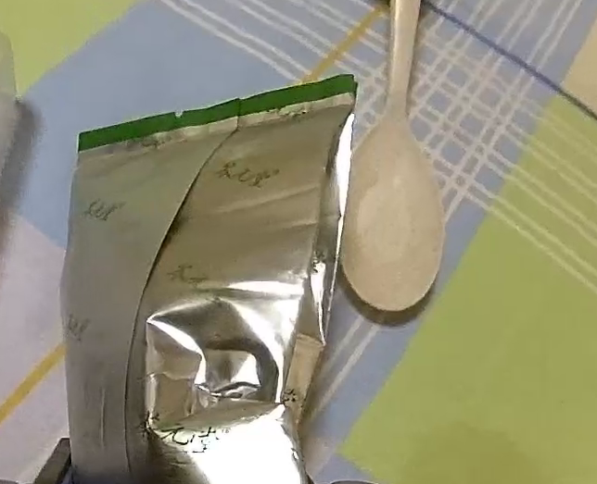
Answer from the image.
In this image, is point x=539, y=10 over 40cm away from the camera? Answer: no
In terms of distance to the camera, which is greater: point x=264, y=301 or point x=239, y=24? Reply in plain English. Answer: Given point x=264, y=301 and point x=239, y=24, the farther one from the lens is point x=239, y=24.
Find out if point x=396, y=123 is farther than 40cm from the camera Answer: no
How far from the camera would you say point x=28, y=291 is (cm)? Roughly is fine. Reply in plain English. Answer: Point x=28, y=291 lies at roughly 17cm from the camera.
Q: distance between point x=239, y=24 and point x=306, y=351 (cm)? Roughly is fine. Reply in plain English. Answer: The estimated distance from point x=306, y=351 to point x=239, y=24 is 16cm.
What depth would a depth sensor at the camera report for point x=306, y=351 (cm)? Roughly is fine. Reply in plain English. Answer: The scene depth at point x=306, y=351 is 11cm.
